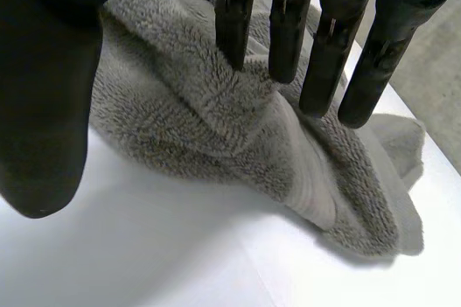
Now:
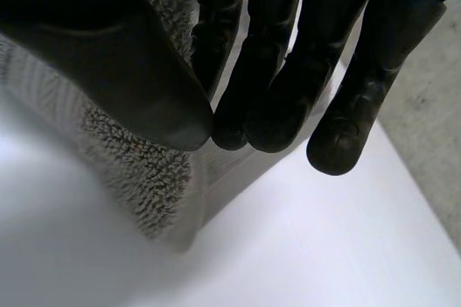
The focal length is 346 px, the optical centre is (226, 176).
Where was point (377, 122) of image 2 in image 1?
[447, 160]
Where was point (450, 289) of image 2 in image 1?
out of view
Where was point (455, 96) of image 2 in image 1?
out of view
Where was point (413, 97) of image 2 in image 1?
out of view
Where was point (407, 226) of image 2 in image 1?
out of view
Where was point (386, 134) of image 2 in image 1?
[457, 171]
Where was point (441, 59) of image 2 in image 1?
out of view
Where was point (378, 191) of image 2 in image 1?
out of view
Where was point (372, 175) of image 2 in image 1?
[459, 224]
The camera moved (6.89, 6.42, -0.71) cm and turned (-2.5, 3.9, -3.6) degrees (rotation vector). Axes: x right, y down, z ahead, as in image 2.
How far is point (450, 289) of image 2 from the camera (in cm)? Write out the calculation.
Same point in image 1: out of view, so can't triangulate
Depth by eye ≈ 47.0 cm
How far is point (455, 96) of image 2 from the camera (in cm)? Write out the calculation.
Same point in image 1: out of view, so can't triangulate
Depth by eye ≈ 54.1 cm
